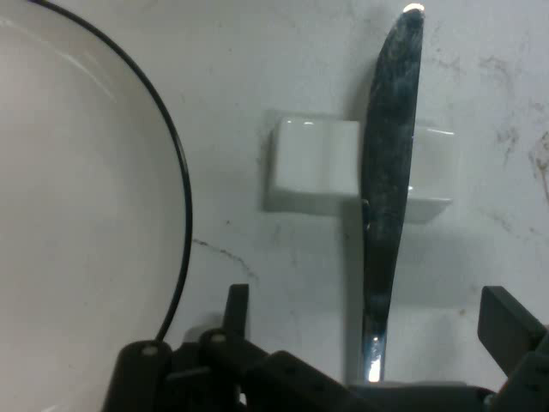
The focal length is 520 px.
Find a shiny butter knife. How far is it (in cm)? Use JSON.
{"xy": [388, 188], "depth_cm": 19.4}
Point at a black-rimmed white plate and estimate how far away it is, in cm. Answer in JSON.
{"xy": [77, 215], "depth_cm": 20.7}
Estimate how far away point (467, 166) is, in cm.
21.5
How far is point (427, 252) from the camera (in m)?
0.211
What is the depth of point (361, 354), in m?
0.203
